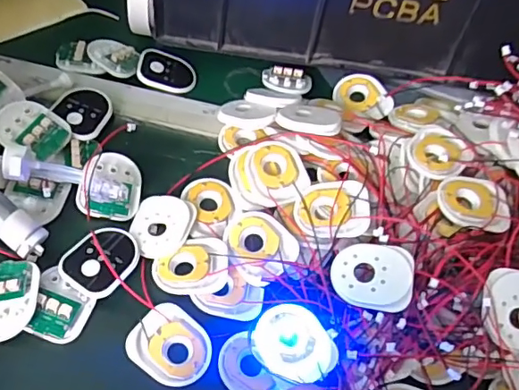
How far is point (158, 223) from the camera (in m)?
0.415
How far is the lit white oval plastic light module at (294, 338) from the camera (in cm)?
36.8
